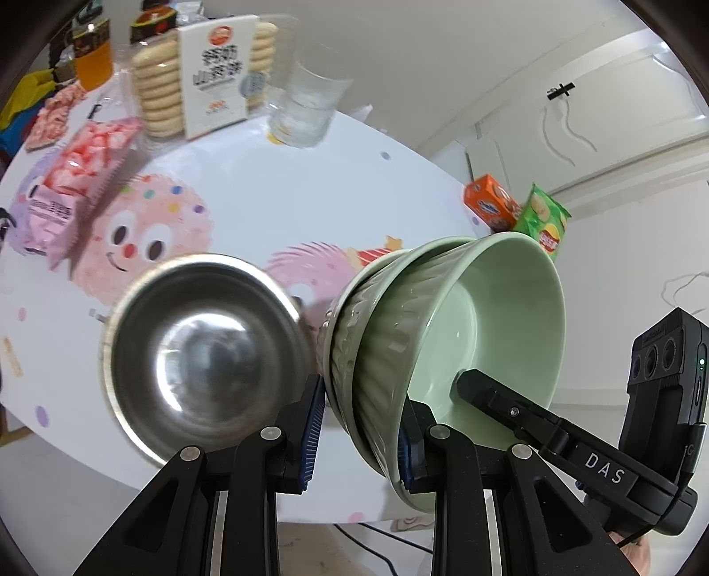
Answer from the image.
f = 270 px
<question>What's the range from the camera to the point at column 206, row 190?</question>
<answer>23.9cm</answer>
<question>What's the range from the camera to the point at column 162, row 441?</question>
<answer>16.3cm</answer>
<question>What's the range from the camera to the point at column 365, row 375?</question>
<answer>9.0cm</answer>
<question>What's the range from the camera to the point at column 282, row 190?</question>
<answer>27.8cm</answer>
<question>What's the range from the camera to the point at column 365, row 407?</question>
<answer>8.8cm</answer>
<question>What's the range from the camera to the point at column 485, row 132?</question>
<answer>153.3cm</answer>
